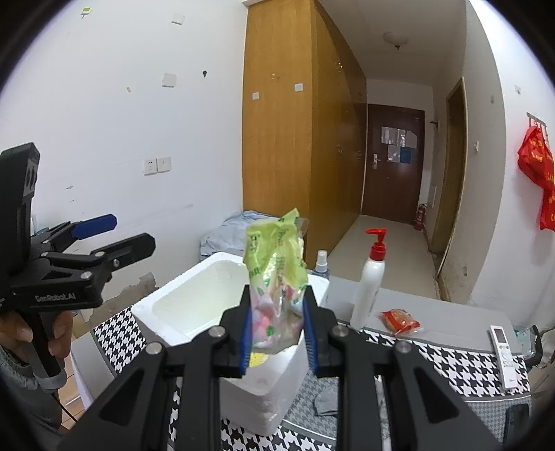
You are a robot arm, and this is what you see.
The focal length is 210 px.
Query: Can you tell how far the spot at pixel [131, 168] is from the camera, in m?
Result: I'd say 0.879 metres.
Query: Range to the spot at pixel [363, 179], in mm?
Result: Depth: 3438 millimetres.
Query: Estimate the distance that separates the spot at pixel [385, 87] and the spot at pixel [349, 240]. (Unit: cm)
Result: Somewhere around 279.0 centimetres.
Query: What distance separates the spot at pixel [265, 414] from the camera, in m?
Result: It's roughly 0.141 metres from the lens.
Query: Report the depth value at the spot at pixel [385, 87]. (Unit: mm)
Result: 2648 millimetres.
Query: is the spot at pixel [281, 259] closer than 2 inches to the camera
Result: No
